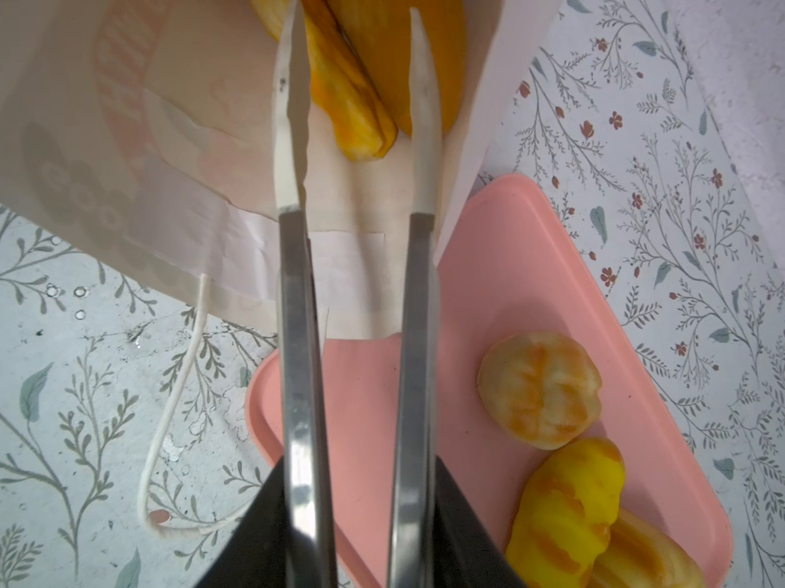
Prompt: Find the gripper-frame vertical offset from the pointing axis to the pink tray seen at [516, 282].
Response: down 28mm

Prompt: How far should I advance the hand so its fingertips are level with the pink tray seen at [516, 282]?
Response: 172mm

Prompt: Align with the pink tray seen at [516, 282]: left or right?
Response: right

